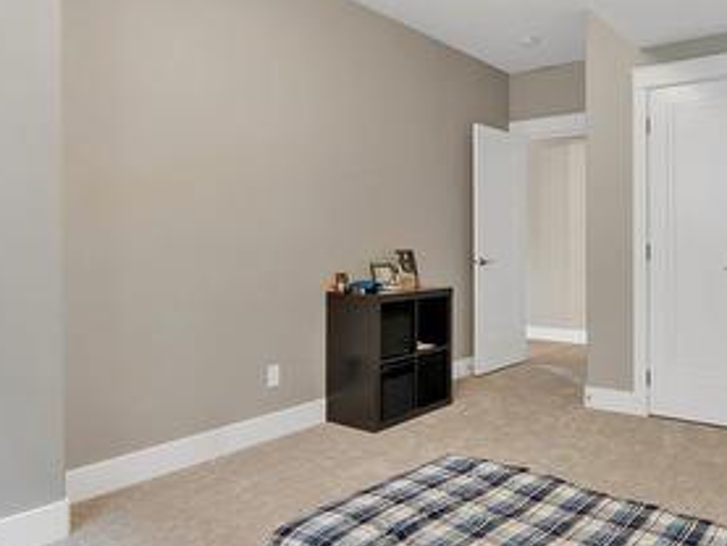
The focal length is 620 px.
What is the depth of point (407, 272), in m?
4.527
